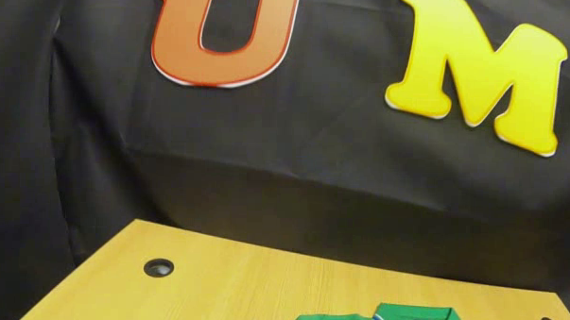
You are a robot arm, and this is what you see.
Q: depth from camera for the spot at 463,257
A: About 486 mm.
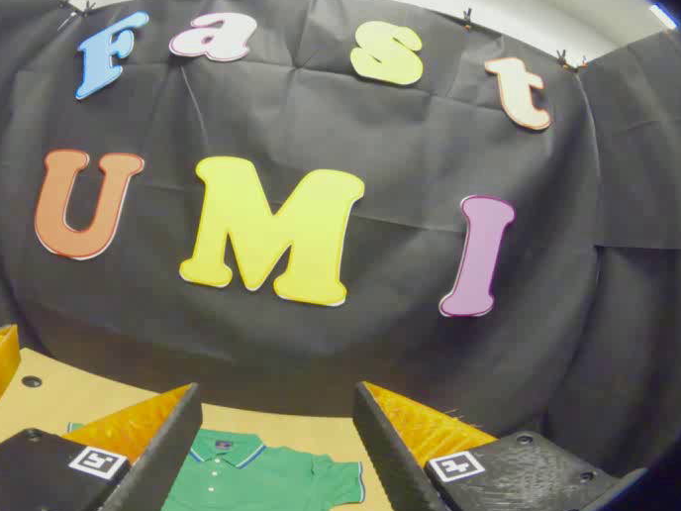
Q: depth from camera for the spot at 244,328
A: About 625 mm.
